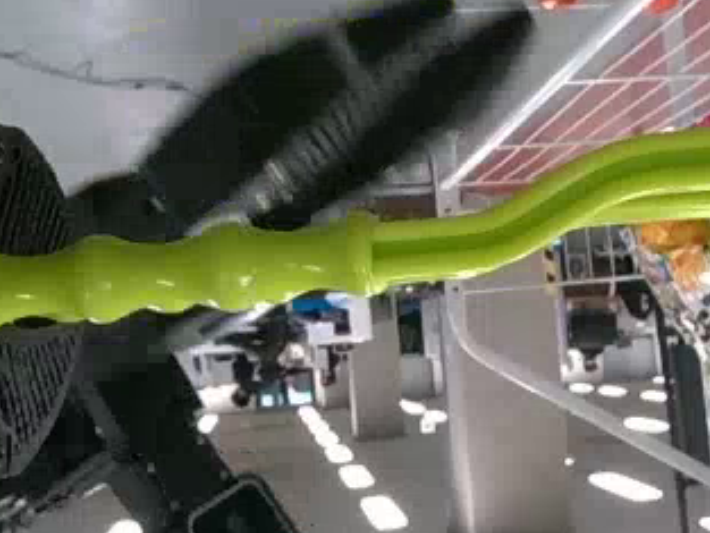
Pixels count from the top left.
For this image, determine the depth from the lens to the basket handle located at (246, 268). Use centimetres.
about 13.7 cm
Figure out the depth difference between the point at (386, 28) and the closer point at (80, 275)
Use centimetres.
about 9.5 cm
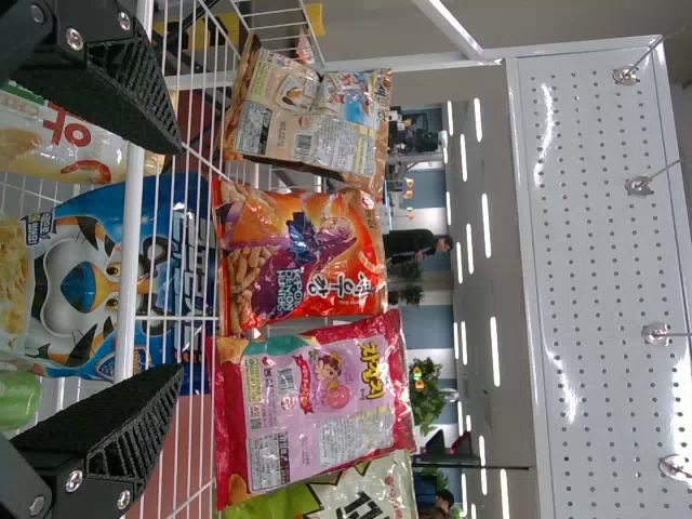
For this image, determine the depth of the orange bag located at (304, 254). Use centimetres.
about 48.7 cm
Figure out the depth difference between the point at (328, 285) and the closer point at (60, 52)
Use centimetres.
about 40.5 cm
